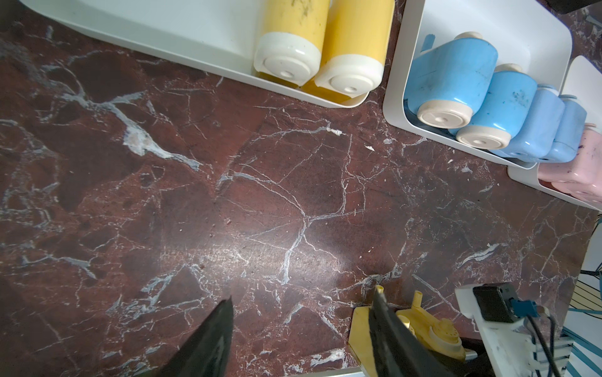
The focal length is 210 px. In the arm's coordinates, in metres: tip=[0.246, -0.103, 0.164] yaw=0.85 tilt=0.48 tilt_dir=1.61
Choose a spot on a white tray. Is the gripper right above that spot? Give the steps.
White tray: pixel (201, 34)
Where the gripper would land: (253, 217)
Gap right in the image: about -0.042 m
Gap up in the image: about 0.167 m
Image right, in the arm's axes = (cos(yaw), sin(yaw)) = (cos(0.85), sin(0.85)) = (0.660, 0.751)
Image up, in the arm's axes = (-sin(yaw), cos(yaw)) = (-0.751, 0.660)
Move = gap right * image right + gap up * image up = -0.042 * (0.660, 0.751) + 0.167 * (-0.751, 0.660) = (-0.153, 0.079) m
Target = tip + move = (0.246, -0.103) + (-0.153, 0.079) = (0.093, -0.024) m
Length of the move = sqrt((-0.153)^2 + 0.079^2) = 0.172 m
Lined up (within 0.02 m)? 0.172 >= 0.02, so no
